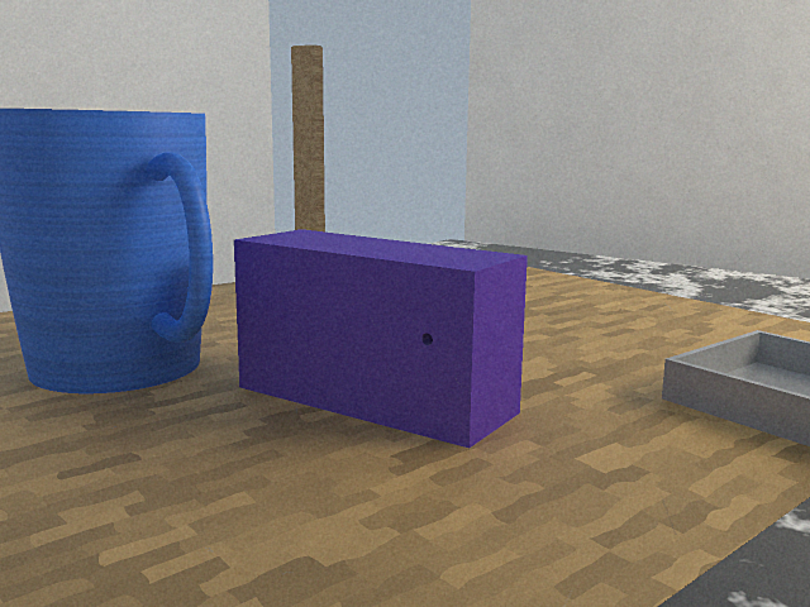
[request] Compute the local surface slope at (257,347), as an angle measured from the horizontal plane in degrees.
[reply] 90°
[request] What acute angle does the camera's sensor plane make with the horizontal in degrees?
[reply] 77°
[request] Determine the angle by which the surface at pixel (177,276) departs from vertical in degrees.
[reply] 5°
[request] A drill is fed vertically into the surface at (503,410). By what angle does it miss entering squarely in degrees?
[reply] 90°
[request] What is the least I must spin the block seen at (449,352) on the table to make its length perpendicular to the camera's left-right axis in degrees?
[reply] 56°
